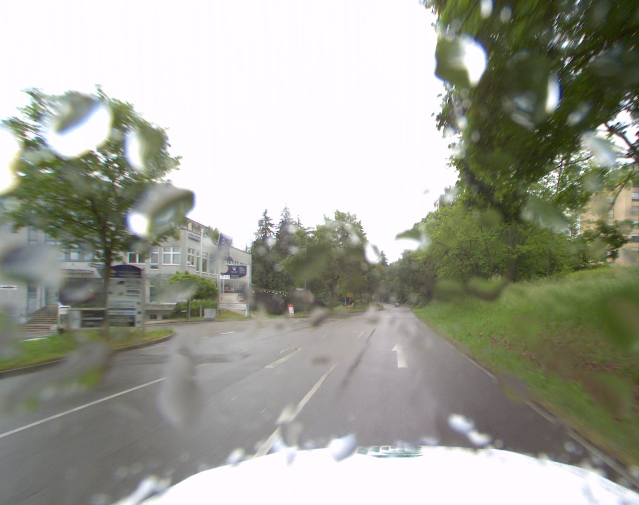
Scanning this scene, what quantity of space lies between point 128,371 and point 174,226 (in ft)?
24.6

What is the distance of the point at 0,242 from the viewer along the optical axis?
44.5 meters

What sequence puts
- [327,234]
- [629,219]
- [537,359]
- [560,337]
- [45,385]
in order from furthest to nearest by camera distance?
[327,234] → [629,219] → [560,337] → [537,359] → [45,385]

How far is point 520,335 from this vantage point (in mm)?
12838

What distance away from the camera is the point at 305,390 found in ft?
21.4

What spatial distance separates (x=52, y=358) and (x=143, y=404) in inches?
233

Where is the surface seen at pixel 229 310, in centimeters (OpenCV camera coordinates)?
(-903, 614, 4264)

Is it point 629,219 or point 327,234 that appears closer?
point 629,219

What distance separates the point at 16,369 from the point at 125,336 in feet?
19.7

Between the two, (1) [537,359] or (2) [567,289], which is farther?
(2) [567,289]

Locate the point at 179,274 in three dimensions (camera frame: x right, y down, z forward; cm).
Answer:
(-1191, 213, 3733)

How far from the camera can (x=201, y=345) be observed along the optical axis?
1434cm

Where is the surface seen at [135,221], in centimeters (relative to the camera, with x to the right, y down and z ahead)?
(-633, -97, 1546)

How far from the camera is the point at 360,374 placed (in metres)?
7.73

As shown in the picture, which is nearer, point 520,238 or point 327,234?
point 520,238

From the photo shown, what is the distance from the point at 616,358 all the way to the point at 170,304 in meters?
43.8

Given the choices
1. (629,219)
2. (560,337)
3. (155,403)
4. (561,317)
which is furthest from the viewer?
(629,219)

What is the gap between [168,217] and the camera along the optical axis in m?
14.9

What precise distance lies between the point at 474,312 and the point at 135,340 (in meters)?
19.3

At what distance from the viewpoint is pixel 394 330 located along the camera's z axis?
1808cm

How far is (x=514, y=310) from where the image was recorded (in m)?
16.7

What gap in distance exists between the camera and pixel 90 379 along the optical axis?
8.53 meters

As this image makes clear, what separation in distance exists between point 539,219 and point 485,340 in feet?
63.4
